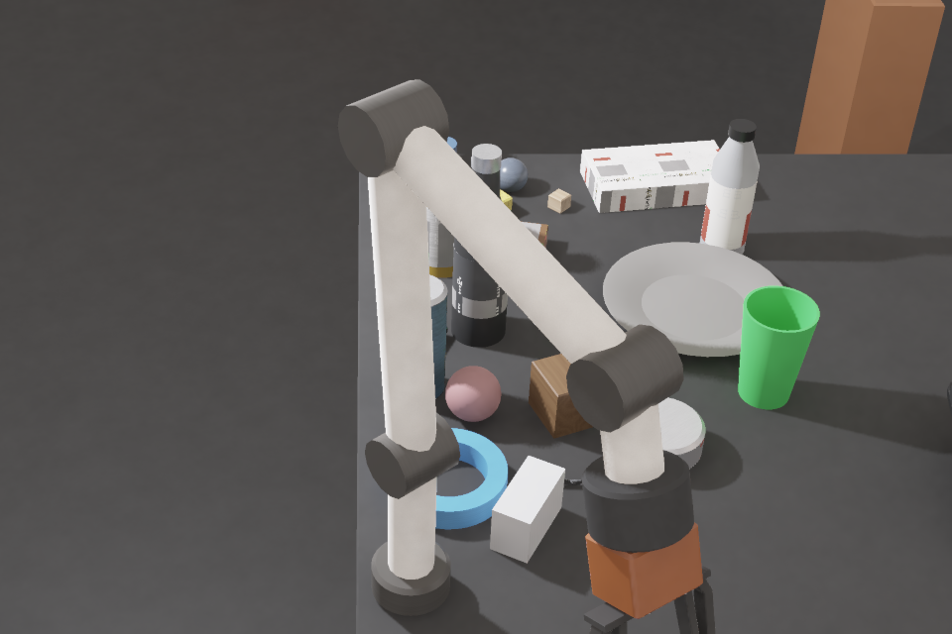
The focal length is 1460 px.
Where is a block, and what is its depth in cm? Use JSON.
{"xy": [527, 508], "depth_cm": 132.4}
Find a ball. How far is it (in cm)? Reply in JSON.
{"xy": [473, 393], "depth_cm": 145.2}
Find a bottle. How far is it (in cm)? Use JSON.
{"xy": [732, 189], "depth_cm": 166.4}
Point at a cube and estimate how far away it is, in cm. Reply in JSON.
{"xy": [559, 201], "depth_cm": 177.8}
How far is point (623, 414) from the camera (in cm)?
95.3
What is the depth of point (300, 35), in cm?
362.2
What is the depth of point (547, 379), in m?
1.455
